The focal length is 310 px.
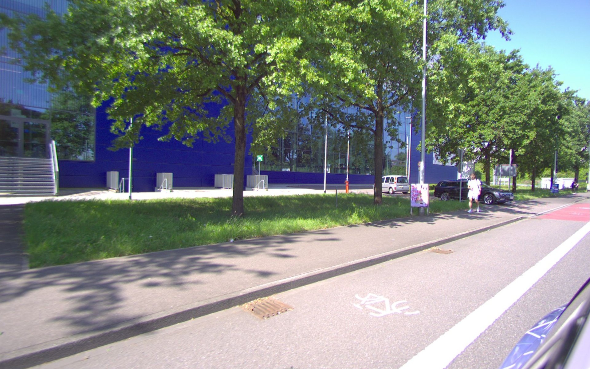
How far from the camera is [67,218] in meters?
7.56

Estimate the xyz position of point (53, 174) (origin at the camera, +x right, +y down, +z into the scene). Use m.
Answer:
(-14.55, -0.40, 18.67)

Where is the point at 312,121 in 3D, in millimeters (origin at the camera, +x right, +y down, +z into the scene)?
(1280, -3407, 18011)

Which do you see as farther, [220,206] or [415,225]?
[220,206]

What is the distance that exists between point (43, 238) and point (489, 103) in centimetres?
3293

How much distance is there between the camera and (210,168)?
2546 centimetres

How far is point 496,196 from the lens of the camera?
60.7 ft

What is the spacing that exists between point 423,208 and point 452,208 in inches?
142

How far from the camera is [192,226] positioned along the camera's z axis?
742 cm

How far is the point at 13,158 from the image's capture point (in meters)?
16.3

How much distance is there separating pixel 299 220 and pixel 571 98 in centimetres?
3140

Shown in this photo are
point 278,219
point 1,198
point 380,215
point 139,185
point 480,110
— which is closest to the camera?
point 278,219

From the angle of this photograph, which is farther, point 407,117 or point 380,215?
point 407,117

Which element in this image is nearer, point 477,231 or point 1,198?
point 477,231

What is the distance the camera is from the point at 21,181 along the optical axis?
1758cm

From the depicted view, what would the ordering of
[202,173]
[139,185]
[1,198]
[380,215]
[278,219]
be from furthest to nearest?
[202,173] > [139,185] > [1,198] > [380,215] > [278,219]

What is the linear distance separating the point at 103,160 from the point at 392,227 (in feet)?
63.9

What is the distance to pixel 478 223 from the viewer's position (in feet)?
34.2

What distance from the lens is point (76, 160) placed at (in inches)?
765

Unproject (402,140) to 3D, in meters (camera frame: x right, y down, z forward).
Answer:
(5.75, -2.02, 15.81)

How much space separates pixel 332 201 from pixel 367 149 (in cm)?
370

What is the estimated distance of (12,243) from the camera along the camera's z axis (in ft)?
18.9

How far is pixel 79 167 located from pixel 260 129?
41.6ft
